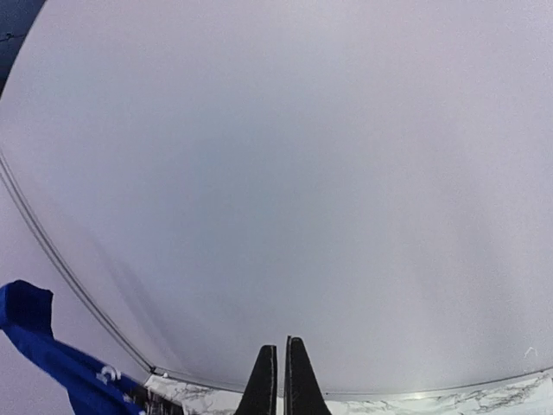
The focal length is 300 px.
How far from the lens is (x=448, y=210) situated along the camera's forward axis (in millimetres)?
292

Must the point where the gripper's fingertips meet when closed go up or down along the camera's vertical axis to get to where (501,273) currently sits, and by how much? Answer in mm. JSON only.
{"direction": "down", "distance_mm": 36}

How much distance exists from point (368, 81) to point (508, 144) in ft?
0.531

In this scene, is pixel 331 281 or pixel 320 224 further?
pixel 331 281

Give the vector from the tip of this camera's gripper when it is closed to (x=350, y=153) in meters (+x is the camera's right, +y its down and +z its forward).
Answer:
(0.085, -0.107, 0.212)

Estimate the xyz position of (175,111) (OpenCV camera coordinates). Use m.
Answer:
(-0.120, -0.121, 0.356)

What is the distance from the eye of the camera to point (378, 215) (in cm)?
32.8

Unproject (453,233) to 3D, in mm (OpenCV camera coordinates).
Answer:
(214, 32, 302)

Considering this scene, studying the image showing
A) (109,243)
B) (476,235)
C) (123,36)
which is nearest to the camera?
(476,235)

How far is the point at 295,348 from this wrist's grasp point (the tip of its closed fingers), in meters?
0.014

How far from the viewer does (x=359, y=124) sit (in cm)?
28.7

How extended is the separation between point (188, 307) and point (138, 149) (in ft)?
1.101

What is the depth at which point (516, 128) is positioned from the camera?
221 mm

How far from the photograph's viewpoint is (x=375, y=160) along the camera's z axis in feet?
0.980

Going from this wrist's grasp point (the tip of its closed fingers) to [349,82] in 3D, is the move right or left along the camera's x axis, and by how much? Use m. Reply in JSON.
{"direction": "right", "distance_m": 0.077}

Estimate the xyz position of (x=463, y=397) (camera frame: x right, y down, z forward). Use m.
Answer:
(0.373, 0.368, 0.404)

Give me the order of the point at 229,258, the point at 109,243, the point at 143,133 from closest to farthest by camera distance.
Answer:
the point at 143,133 < the point at 229,258 < the point at 109,243

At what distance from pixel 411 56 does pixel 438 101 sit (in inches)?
1.98

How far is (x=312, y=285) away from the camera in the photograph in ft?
1.375

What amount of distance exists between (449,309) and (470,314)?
37mm

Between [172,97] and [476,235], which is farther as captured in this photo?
[172,97]

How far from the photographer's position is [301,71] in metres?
0.280

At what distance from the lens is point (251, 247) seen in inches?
16.70

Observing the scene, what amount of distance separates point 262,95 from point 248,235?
0.194 m

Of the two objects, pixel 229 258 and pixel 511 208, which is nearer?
pixel 511 208

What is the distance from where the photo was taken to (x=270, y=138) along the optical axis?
1.083ft

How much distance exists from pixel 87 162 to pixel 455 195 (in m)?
0.576
